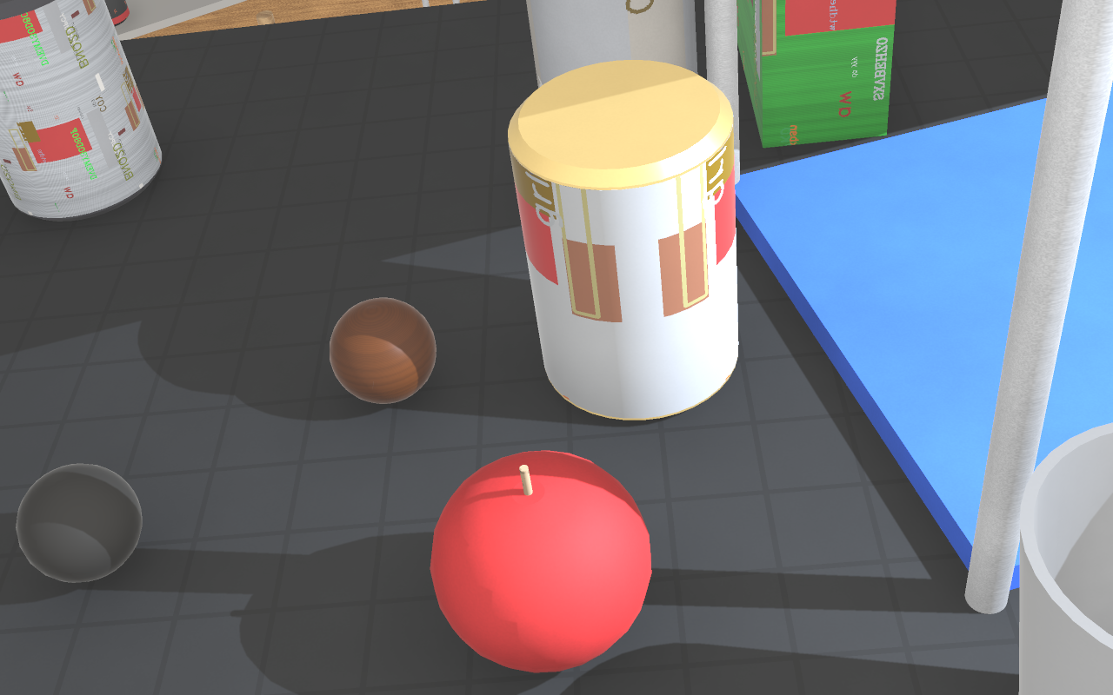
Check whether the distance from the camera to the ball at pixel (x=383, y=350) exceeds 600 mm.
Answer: no
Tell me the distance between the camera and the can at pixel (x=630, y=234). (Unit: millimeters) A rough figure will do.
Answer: 404 mm or so.
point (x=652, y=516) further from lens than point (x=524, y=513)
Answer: yes
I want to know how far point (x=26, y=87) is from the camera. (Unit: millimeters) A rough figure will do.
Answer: 554 mm, roughly.
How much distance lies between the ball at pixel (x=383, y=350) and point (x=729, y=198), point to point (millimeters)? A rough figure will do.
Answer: 135 mm
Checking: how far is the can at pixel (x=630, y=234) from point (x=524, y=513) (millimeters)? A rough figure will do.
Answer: Just about 99 mm.
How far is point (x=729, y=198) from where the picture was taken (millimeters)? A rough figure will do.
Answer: Roughly 422 mm.
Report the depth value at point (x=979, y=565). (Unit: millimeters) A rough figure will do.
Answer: It's about 377 mm away.
